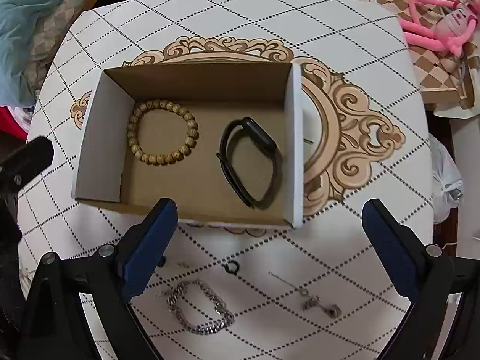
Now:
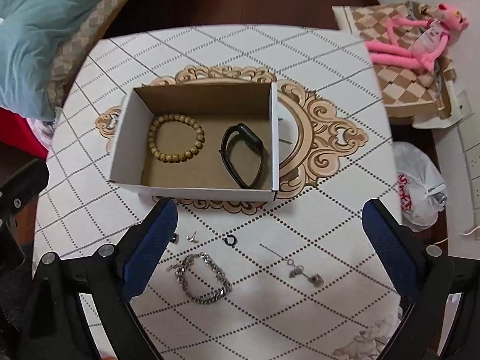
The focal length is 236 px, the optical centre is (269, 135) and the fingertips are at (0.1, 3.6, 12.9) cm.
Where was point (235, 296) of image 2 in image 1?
[238, 327]
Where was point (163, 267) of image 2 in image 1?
[152, 292]
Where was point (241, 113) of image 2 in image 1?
[248, 99]
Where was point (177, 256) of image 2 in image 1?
[168, 281]
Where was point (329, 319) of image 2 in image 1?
[343, 349]
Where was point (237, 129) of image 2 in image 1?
[241, 123]
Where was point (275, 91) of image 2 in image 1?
[298, 76]
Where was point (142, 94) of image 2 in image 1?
[118, 76]
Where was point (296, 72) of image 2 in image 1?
[318, 48]
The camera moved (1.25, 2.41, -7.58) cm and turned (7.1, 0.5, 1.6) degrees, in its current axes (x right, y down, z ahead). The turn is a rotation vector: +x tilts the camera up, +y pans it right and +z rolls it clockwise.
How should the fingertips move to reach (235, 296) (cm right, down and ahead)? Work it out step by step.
Match in image 1: (238, 327)
Lens distortion: too large to triangulate
Estimated depth ≈ 22.2 cm
Right of the camera ≈ -3.8 cm
Down from the camera ≈ 18.5 cm
From the fingertips = (right, down, depth) − fingertips = (-3.8, 18.5, 22.2) − (0.1, 3.6, 12.9) = (-3.9, 14.9, 9.3) cm
Between the fingers? no
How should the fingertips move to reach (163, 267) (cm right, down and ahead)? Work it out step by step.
Match in image 1: (152, 292)
Lens distortion: too large to triangulate
Estimated depth ≈ 23.1 cm
Right of the camera ≈ -12.8 cm
Down from the camera ≈ 16.0 cm
From the fingertips = (right, down, depth) − fingertips = (-12.8, 16.0, 23.1) − (0.1, 3.6, 12.9) = (-12.9, 12.4, 10.2) cm
Between the fingers? no
